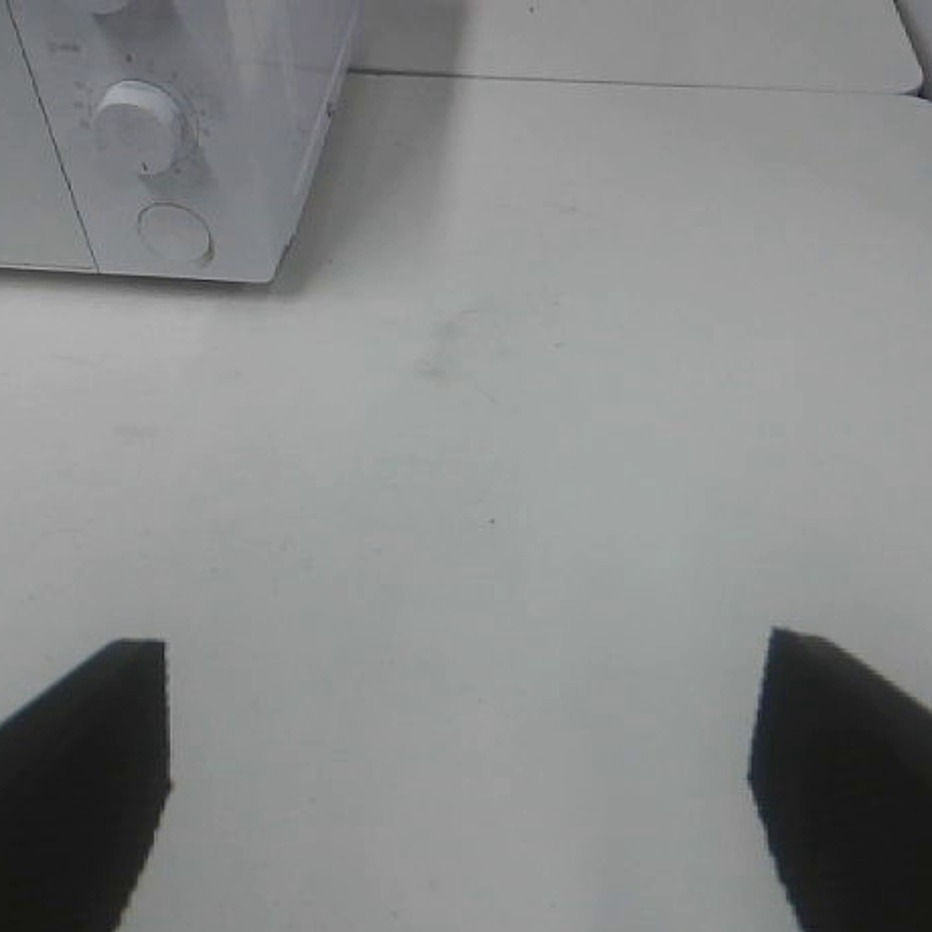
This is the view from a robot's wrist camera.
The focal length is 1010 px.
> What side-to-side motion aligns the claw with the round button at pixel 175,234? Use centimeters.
left 13.3 centimeters
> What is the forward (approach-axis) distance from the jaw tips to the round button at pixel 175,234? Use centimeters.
40.7 centimeters
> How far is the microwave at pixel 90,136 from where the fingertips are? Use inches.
16.6 inches
